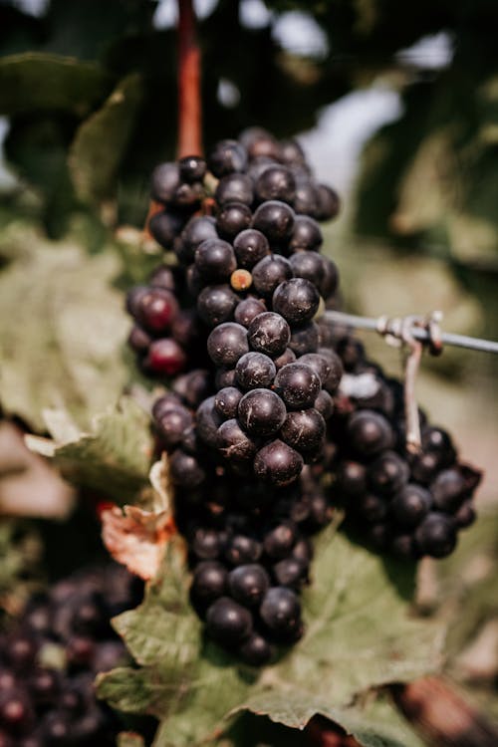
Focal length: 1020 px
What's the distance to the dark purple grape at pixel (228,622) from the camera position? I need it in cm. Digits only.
31

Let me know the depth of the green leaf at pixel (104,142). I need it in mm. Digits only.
383

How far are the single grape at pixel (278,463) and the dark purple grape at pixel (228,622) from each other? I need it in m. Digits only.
0.06

